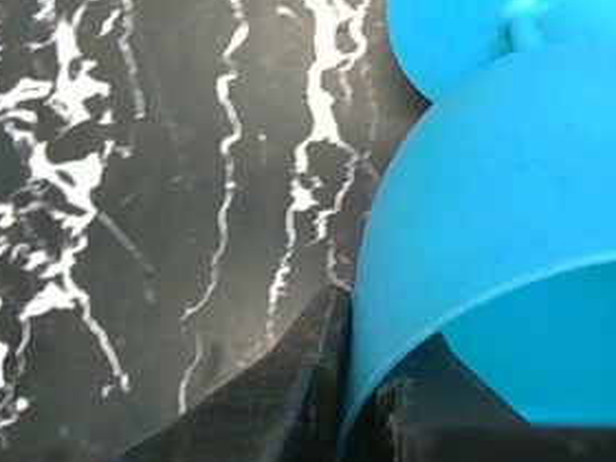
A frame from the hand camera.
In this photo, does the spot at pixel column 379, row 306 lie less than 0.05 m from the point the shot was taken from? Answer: no
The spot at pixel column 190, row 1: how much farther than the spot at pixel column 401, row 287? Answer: 0.233 m behind.
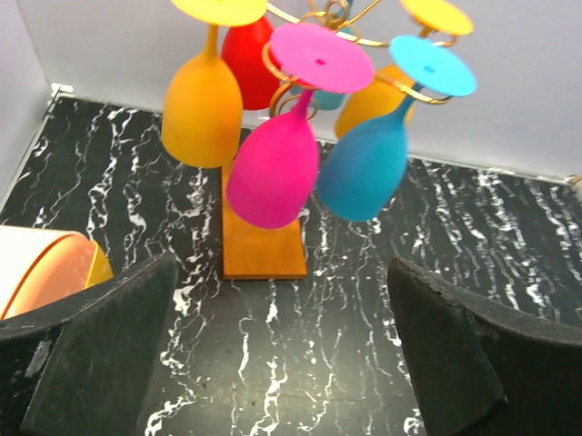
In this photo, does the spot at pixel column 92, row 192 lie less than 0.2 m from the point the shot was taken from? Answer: no
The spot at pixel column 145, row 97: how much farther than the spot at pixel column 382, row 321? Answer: 0.108 m behind.
